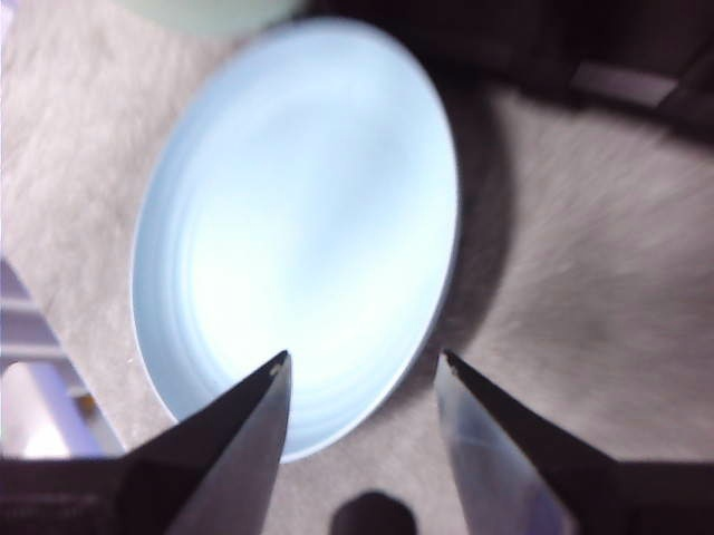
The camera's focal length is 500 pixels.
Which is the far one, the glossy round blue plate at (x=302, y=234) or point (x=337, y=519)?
the glossy round blue plate at (x=302, y=234)
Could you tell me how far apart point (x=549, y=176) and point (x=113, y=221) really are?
about 12.2 in
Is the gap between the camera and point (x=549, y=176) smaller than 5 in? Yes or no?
no
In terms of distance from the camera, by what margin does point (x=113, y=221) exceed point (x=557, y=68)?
about 7.6 in
